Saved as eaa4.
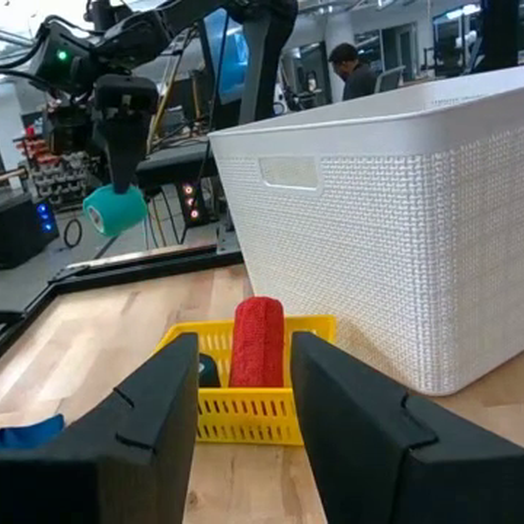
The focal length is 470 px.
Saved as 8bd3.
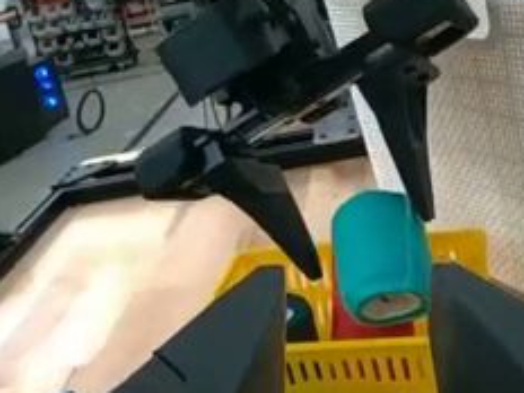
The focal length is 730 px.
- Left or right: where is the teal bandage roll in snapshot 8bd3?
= right
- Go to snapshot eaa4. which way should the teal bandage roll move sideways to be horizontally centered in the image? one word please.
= right
